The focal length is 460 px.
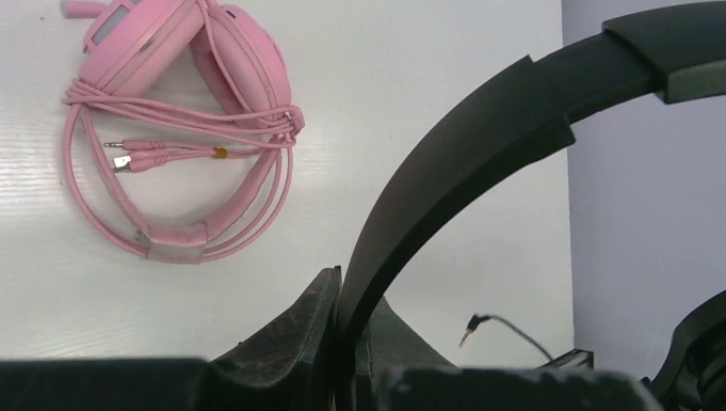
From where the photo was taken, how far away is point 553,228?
0.776 meters

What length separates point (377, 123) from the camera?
54.8 cm

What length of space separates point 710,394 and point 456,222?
0.505m

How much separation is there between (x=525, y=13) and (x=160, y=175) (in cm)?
59.6

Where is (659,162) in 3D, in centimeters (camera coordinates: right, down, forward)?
(46.5, -6.7, 72.1)

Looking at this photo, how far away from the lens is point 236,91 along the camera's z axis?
1.181ft

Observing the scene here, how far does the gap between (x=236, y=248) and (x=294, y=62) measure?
20.0 centimetres

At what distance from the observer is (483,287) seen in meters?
0.667

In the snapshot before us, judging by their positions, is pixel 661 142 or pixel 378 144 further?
pixel 661 142

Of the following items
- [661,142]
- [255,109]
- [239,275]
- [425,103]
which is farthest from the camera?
[661,142]

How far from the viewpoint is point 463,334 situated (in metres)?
0.642

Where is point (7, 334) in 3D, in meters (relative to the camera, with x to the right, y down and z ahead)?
(-0.265, 0.096, 0.340)

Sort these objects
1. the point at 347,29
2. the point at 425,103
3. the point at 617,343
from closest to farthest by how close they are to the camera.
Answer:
the point at 347,29 → the point at 425,103 → the point at 617,343

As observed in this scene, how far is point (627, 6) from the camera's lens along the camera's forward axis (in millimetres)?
743

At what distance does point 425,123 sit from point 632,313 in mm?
504

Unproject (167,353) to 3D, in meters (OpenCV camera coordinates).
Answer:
(-0.174, 0.132, 0.407)

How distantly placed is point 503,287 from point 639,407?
0.701m

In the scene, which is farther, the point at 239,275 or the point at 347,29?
the point at 347,29

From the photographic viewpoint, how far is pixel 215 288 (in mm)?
433

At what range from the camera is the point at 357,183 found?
0.532 m

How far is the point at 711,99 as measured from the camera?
2.169ft

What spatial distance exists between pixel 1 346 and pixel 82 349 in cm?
5.3

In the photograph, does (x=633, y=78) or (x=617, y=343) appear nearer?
(x=633, y=78)
